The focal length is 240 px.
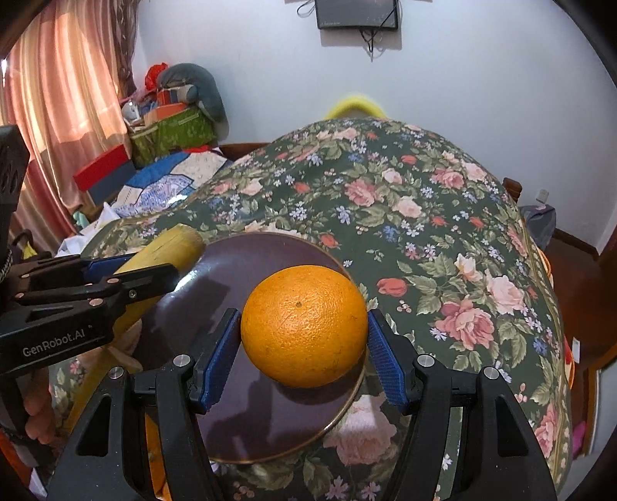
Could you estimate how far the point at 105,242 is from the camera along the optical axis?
0.999 feet

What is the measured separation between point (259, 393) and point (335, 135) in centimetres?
43.5

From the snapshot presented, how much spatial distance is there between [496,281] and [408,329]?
0.135m

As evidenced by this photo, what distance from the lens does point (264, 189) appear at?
366mm

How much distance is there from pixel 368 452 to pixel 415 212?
272 mm

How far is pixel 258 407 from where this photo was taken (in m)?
0.131

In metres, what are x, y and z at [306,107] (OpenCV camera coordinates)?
(0.028, -0.847, 1.180)

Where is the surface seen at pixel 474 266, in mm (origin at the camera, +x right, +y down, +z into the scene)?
(186, 12, 208)

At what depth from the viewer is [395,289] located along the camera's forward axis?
0.199 meters

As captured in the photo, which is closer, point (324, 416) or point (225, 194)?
point (324, 416)

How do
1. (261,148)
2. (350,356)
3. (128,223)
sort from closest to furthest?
(350,356) → (128,223) → (261,148)

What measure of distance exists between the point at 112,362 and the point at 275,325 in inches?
4.71

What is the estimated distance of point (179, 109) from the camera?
3.792ft

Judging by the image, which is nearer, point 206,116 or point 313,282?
point 313,282

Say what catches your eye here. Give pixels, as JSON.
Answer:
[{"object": "round dark-purple plate", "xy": [231, 385]}, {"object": "dark wall-mounted screen", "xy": [356, 14]}]

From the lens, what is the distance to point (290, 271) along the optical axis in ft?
0.382

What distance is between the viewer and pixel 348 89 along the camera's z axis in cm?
102.3

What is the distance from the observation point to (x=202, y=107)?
1.241 metres
